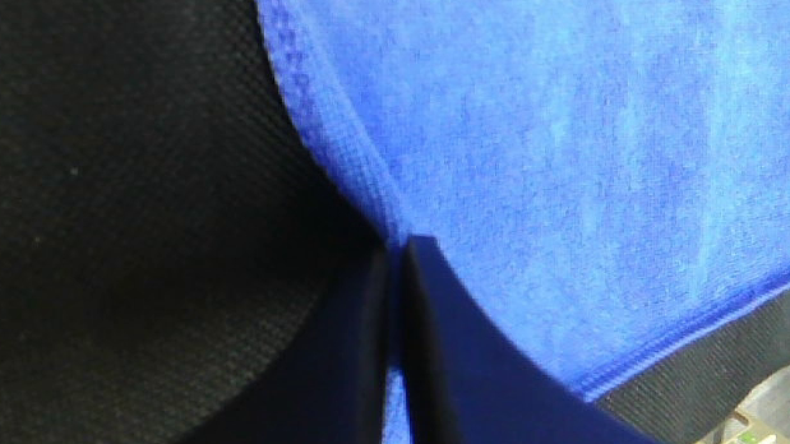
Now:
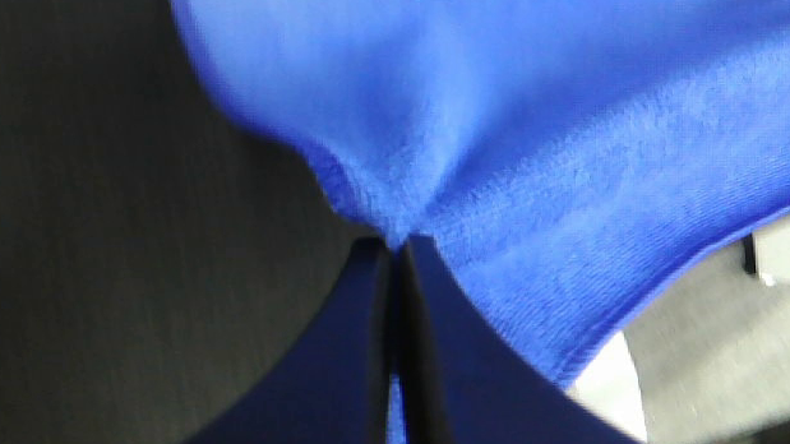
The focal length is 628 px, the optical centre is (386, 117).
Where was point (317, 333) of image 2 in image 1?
on the gripper
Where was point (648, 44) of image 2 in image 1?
out of view
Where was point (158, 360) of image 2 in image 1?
out of view
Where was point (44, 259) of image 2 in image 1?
out of view
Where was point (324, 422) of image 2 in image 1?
on the gripper
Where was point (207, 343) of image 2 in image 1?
out of view
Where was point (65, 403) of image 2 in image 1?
out of view
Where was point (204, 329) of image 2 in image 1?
out of view
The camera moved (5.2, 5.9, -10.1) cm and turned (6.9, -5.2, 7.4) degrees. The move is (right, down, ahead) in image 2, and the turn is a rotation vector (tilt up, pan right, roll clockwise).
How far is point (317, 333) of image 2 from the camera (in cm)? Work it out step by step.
Same point in image 1: it moves with the camera, so can't triangulate
Depth by eye ≈ 8.4 cm
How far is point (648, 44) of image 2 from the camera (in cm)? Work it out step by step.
Same point in image 1: out of view, so can't triangulate
Depth by eye ≈ 28.7 cm
